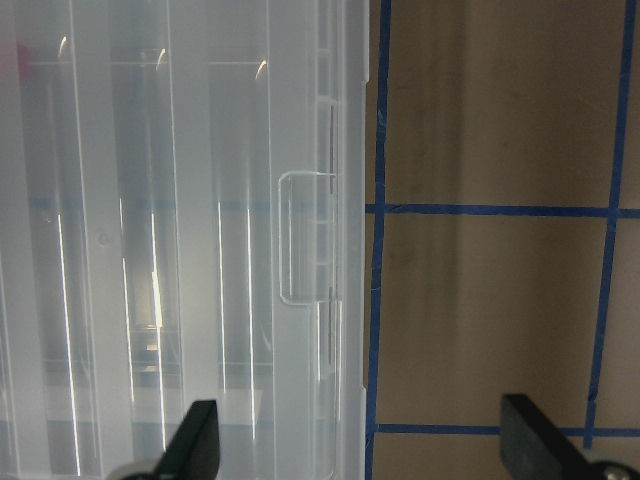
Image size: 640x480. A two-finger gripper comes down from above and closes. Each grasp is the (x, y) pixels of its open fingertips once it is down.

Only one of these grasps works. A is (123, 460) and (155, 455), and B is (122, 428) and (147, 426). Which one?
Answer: B

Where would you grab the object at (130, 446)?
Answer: [[120, 421], [149, 418]]

